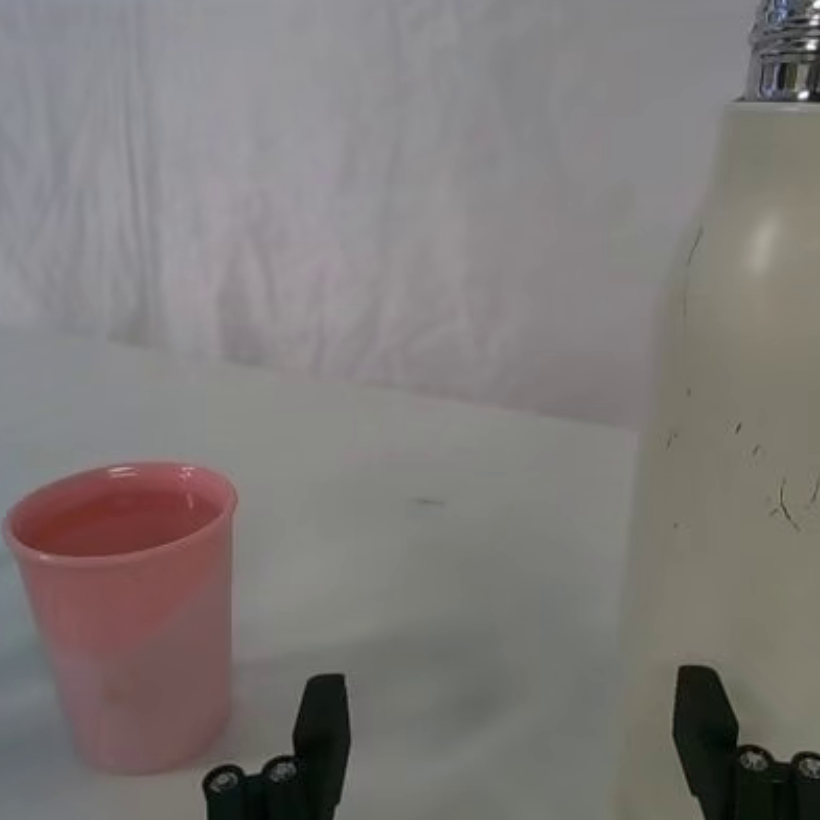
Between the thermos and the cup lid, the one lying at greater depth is the cup lid.
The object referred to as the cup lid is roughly 99 mm long.
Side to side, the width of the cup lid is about 58 mm.
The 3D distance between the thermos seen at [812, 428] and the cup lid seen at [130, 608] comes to 190 mm.
